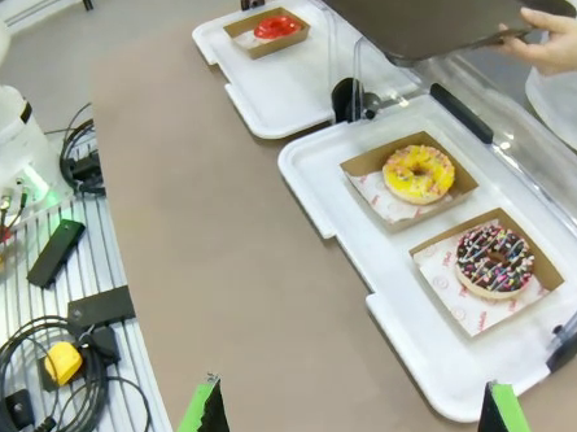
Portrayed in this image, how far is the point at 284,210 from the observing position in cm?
64.2

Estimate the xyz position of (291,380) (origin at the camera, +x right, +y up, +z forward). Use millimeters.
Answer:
(1, -177, 488)

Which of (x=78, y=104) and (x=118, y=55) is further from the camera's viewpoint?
(x=78, y=104)

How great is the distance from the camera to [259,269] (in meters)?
0.587

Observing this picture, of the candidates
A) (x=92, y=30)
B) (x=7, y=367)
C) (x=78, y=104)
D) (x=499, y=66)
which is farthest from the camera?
(x=92, y=30)

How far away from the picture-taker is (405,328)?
48.1cm

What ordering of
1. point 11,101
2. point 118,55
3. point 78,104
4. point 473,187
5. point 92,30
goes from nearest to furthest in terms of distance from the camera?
point 473,187, point 11,101, point 118,55, point 78,104, point 92,30

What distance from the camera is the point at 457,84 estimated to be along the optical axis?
1.493 ft

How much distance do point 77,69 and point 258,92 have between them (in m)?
2.553

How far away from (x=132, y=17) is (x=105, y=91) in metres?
2.716

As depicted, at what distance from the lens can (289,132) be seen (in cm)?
71.4

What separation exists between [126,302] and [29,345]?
20.8 cm

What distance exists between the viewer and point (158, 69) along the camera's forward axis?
0.938 m

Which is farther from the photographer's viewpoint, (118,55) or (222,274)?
(118,55)

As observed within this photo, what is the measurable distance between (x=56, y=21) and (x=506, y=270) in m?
4.202

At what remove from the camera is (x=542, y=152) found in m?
0.390

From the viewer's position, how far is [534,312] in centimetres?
47.9

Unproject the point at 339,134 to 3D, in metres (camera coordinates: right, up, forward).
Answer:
(0.074, 0.122, 0.690)

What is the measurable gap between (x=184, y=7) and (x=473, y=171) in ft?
10.146

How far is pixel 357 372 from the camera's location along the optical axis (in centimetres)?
48.4

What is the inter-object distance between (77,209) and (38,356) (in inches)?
12.97

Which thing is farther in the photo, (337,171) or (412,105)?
(412,105)

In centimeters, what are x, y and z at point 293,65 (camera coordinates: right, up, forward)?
(0.7, 28.4, 86.1)
